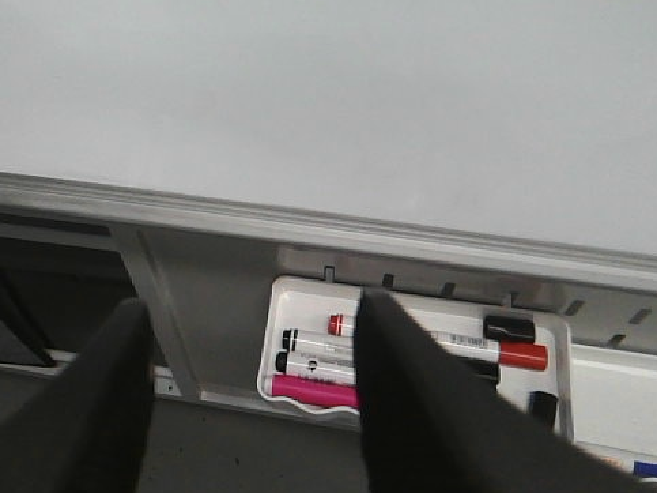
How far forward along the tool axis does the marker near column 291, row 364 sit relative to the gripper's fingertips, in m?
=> Moving straight along its axis, the tool tip reaches the level of the marker near column 291, row 364 after 0.274m.
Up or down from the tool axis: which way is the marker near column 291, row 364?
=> In the tool frame, pointing straight at the marker near column 291, row 364 requires the gripper to move down.
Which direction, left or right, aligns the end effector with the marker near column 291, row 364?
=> Aligning the TCP with the marker near column 291, row 364 requires a shift to the right.
